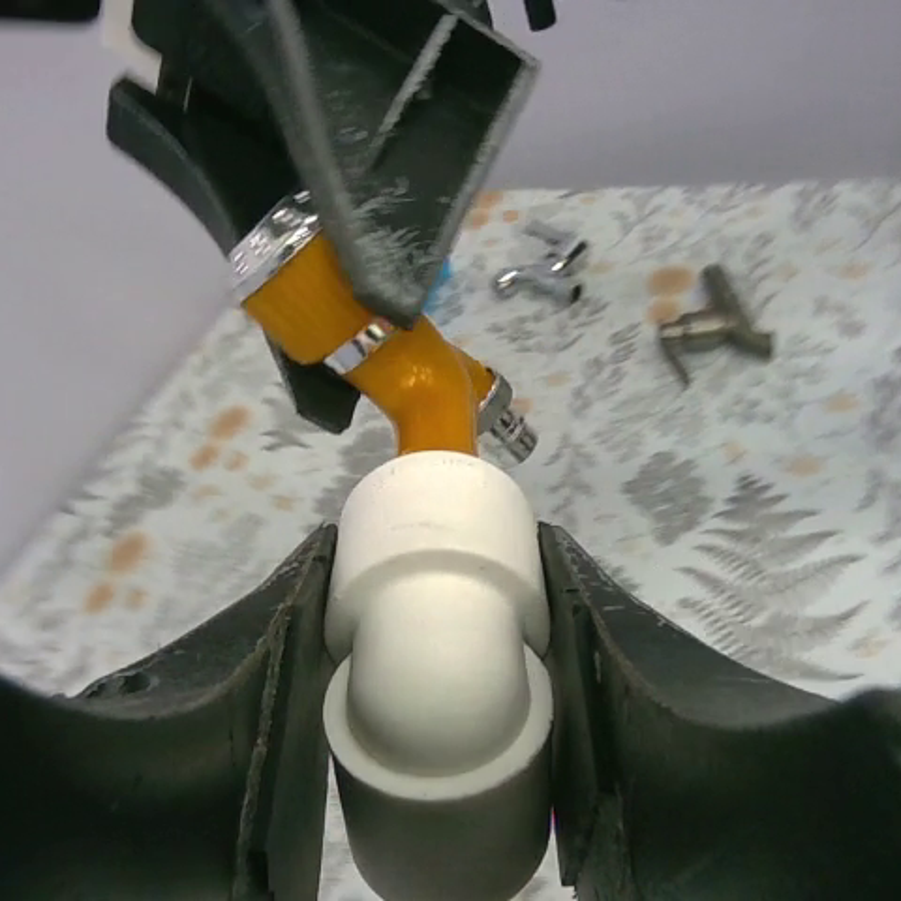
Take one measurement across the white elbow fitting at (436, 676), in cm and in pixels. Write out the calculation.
Actual size ≈ 3.2 cm
Edge pixels: (333, 676), (547, 676)
Size in the image = 547 - 333 = 214 px
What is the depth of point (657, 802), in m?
0.07
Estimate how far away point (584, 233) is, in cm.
69.9
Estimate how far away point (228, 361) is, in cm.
74.4
